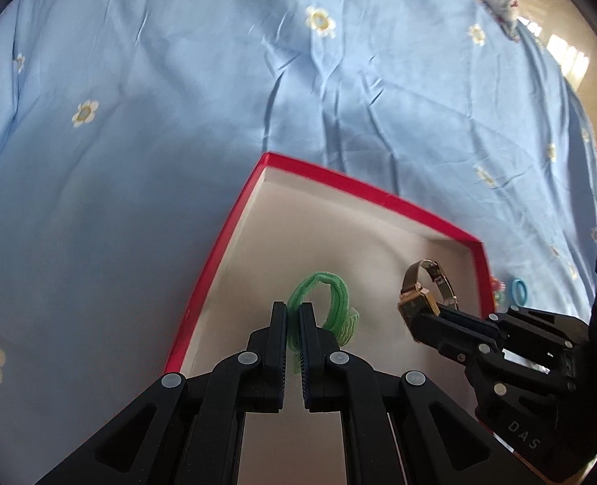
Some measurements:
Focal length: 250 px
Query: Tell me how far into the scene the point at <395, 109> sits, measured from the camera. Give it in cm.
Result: 29.1
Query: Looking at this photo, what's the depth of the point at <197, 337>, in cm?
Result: 11.3
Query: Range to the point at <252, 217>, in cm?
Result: 16.5
